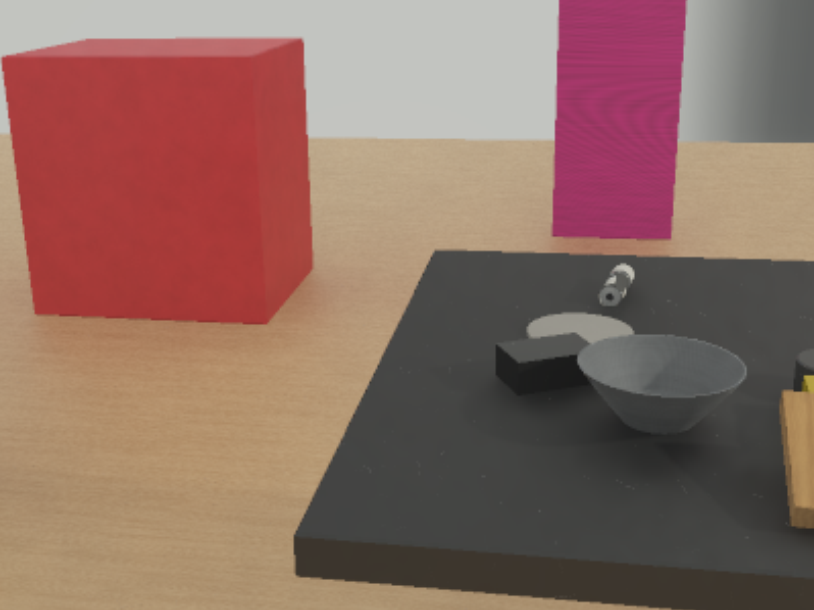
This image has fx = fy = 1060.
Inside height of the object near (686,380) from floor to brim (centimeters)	3
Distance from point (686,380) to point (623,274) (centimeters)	25
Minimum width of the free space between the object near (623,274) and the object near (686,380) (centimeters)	18
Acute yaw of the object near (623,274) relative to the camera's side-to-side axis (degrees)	69
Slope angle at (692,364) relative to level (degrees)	53
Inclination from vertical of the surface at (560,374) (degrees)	0
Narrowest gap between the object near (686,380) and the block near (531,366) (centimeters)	2
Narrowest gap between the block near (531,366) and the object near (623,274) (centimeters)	14
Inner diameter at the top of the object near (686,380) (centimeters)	11
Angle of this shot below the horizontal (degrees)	19
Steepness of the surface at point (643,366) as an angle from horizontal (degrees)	52
